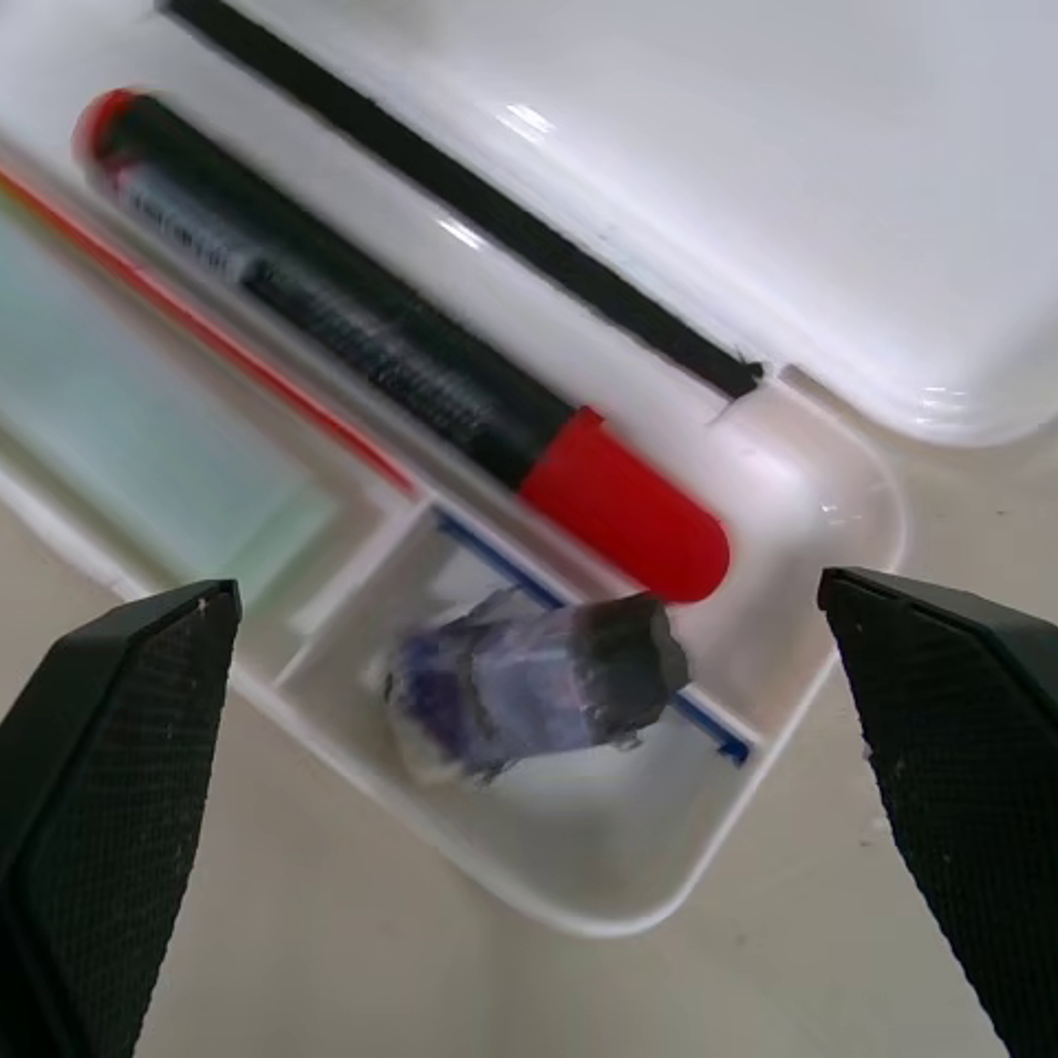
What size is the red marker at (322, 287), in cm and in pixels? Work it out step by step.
Real size ≈ 13.8 cm
Edge pixels: (85, 118), (723, 574)
Size in the image = √((723 - 85)² + (574 - 118)²) = 784 px
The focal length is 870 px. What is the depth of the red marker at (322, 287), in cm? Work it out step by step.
Depth = focal length × real size / size in the image = 870 × 13.8 / 784 = 15.3 cm
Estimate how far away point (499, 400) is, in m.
0.145
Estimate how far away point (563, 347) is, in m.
0.154
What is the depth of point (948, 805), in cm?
7.6
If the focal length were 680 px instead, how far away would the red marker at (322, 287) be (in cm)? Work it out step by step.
Depth = focal length × real size / size in the image = 680 × 13.8 / 784 = 12.0 cm
